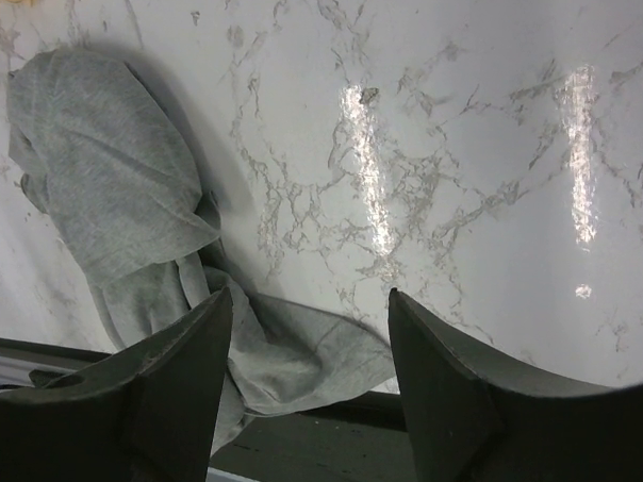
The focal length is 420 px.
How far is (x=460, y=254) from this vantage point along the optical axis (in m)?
0.263

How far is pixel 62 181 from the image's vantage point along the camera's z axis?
301mm

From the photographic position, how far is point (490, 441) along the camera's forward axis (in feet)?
0.213

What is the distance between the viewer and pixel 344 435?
377 mm

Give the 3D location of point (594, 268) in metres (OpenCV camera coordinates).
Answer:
(0.153, 0.016, 0.234)

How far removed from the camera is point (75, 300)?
0.480 metres

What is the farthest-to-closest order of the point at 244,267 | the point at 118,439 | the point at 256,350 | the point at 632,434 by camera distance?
1. the point at 244,267
2. the point at 256,350
3. the point at 118,439
4. the point at 632,434

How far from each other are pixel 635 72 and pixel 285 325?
0.904ft

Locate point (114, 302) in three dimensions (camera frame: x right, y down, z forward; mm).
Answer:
(-164, 49, 325)

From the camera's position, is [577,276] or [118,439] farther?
[577,276]

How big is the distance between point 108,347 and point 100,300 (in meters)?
0.155

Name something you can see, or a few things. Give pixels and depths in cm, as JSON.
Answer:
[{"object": "black strip", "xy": [327, 433], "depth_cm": 38.6}]

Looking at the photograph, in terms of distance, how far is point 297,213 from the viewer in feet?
0.986

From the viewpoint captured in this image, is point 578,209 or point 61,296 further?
point 61,296

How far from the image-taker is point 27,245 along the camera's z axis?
0.474 metres

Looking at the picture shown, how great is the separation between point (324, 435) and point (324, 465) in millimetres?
41

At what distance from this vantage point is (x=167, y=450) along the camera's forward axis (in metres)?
0.084

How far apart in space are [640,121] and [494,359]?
0.180 m
